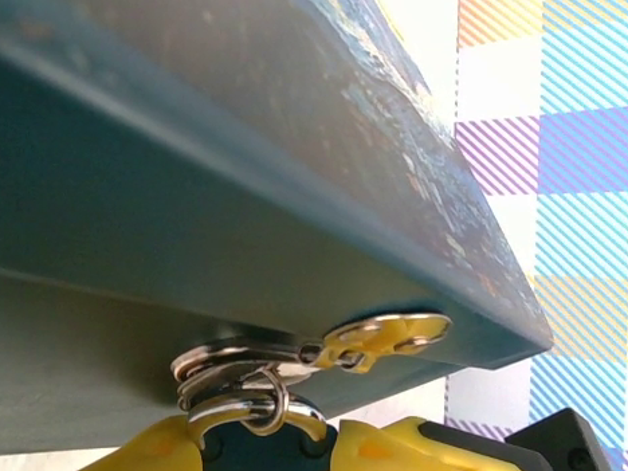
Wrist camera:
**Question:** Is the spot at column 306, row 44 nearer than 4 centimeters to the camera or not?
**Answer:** no

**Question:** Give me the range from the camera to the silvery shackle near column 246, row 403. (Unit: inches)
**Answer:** approx. 3.2 inches

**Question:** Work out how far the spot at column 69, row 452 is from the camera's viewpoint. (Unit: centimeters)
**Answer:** approx. 15.9 centimeters

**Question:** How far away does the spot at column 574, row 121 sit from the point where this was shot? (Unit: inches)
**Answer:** approx. 23.4 inches

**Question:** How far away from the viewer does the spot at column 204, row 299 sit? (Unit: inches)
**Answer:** approx. 2.4 inches

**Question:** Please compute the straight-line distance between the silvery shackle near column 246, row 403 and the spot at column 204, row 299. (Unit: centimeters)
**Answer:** approx. 2.8 centimeters

